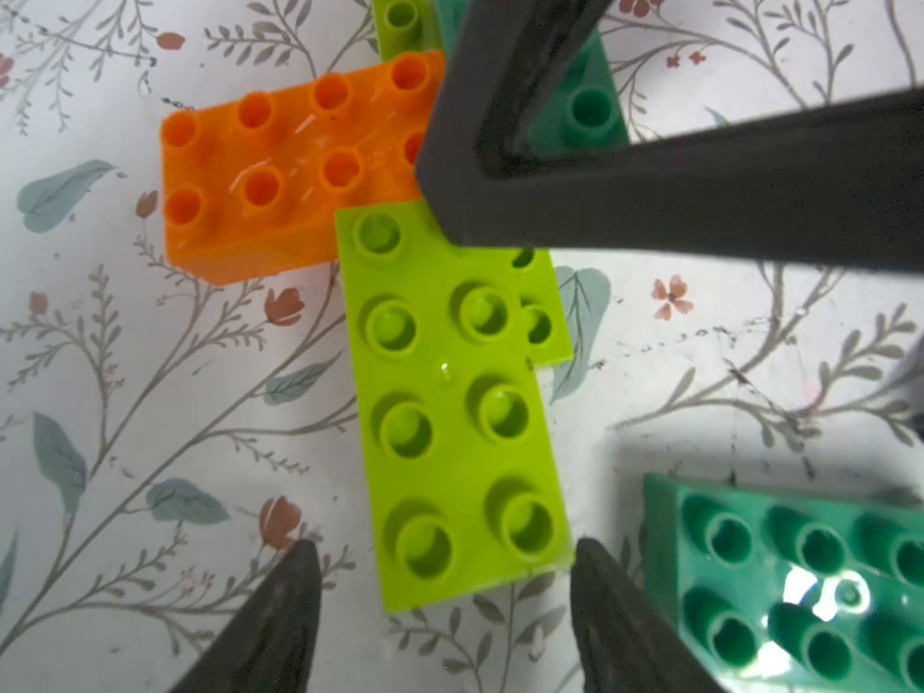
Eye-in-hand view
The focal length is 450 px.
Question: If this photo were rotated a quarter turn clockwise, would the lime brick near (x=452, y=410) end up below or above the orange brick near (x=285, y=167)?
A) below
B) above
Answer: A) below

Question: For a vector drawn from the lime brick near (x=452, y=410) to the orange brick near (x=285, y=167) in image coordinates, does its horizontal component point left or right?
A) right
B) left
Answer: B) left

